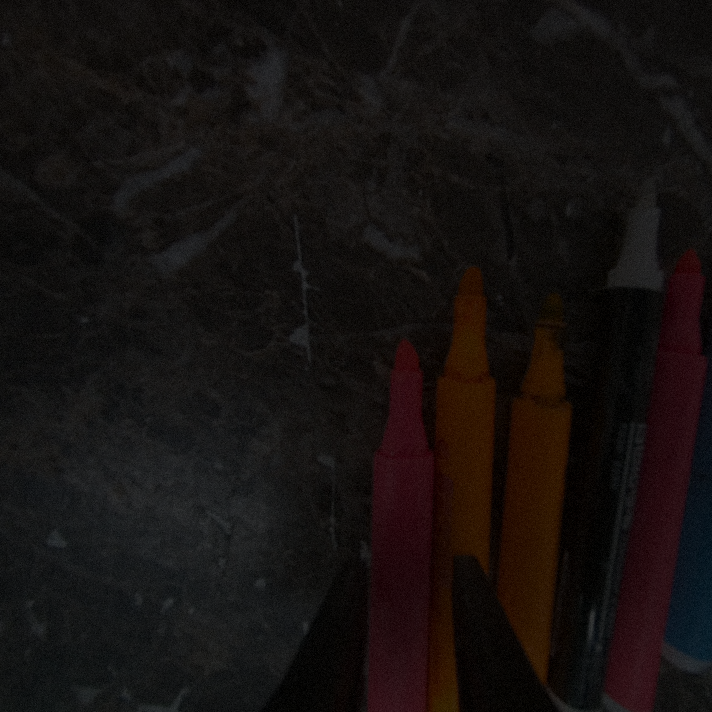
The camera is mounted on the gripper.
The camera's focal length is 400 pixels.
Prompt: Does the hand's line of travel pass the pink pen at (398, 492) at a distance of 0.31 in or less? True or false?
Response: false

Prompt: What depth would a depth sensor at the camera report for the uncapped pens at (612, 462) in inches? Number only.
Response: 4.0

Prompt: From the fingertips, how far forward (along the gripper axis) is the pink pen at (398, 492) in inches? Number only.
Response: 0.3

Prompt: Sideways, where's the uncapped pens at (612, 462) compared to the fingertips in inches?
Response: right: 2.0

